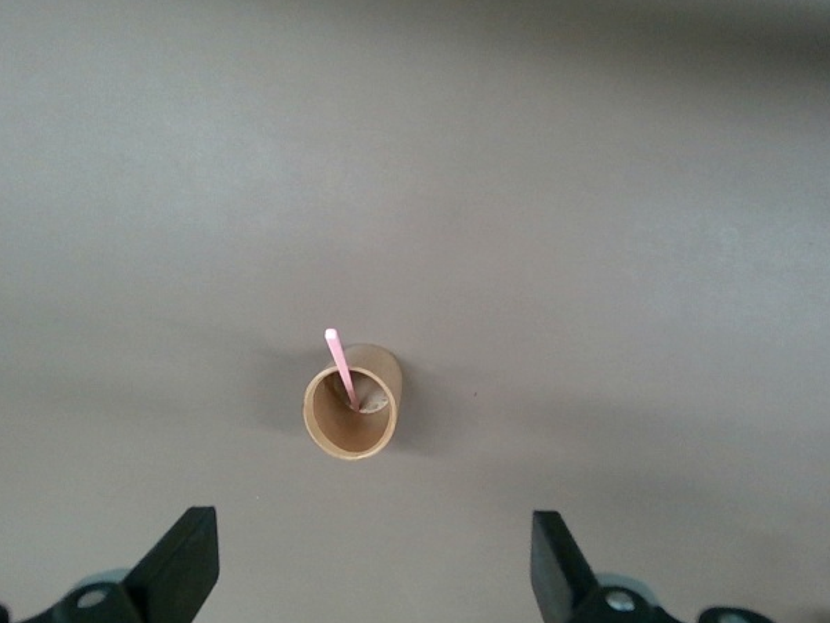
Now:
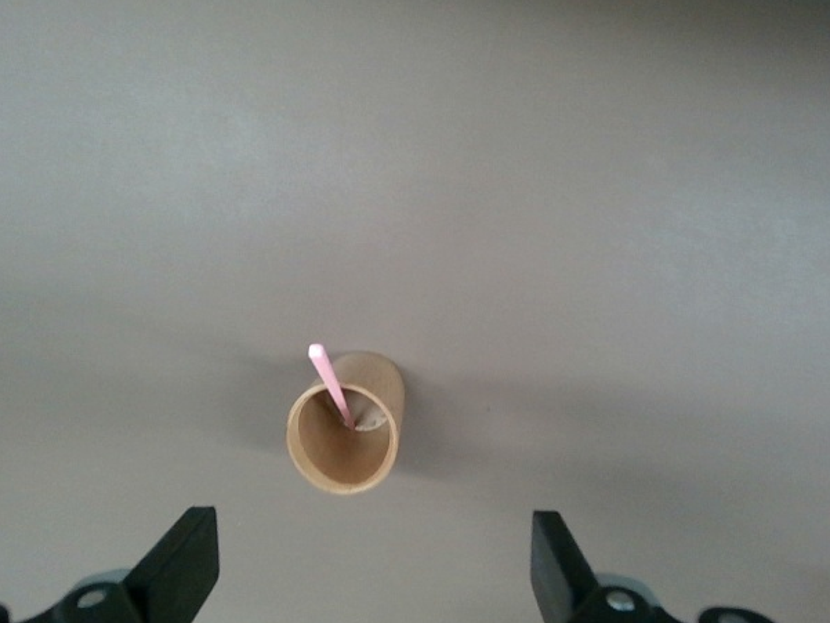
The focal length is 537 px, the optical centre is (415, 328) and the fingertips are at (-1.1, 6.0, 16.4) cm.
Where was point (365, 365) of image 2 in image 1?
[367, 354]
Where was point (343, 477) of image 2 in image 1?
[349, 447]
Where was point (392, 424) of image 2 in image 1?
[392, 401]
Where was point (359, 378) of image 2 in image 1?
[363, 363]
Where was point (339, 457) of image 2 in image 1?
[345, 432]
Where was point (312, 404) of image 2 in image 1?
[323, 386]
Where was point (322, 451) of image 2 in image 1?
[332, 425]
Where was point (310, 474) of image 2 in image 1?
[321, 443]
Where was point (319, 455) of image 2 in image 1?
[329, 428]
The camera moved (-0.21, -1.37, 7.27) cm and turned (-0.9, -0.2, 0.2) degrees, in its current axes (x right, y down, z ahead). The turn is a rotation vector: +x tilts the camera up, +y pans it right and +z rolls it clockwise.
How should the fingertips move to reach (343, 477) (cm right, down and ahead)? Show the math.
In image 1: (349, 447)
Lens distortion: small
Without the rotation = (349, 447) rotated by (0.9, 0.2, -0.2) degrees = (352, 438)
Parallax in y = 438 − 477 = -39 px
Pixels from centre = 438 − 328 = 110 px
Depth = (focal length × move down − pixels from centre × move ahead) ÷ parallax = (537 × (-1.37) − 110 × 7.27) ÷ (-39) = (-735.69 − 799.7) ÷ (-39) = -1535.39 ÷ (-39) = 39.4 cm
Right of the camera = (x − centre x) × depth ÷ focal length = (343 − 415) × 39.4 ÷ 537 = -5.3 cm
Down from the camera = (y − centre y) × depth ÷ focal length = (477 − 328) × 39.4 ÷ 537 = 10.9 cm
From the fingertips = (right, down, depth) − fingertips = (-5.3, 10.9, 39.4) − (-1.1, 6.0, 16.4) = (-4.2, 4.9, 23.0) cm
Would closing now pinch that exact spot? no
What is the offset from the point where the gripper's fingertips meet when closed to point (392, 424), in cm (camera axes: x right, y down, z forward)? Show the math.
In image 1: (392, 401)
Lens distortion: small
Without the rotation = (392, 401) rotated by (0.9, 0.2, -0.2) degrees = (394, 392)
Parallax in y = 392 − 424 = -32 px
Pixels from centre = 392 − 328 = 64 px
Depth = (focal length × move down − pixels from centre × move ahead) ÷ parallax = (537 × (-1.37) − 64 × 7.27) ÷ (-32) = (-735.69 − 465.28) ÷ (-32) = -1200.97 ÷ (-32) = 37.5 cm
Right of the camera = (x − centre x) × depth ÷ focal length = (392 − 415) × 37.5 ÷ 537 = -1.6 cm
Down from the camera = (y − centre y) × depth ÷ focal length = (424 − 328) × 37.5 ÷ 537 = 6.7 cm
From the fingertips = (right, down, depth) − fingertips = (-1.6, 6.7, 37.5) − (-1.1, 6.0, 16.4) = (-0.5, 0.7, 21.1) cm
Would closing now pinch that exact spot? no
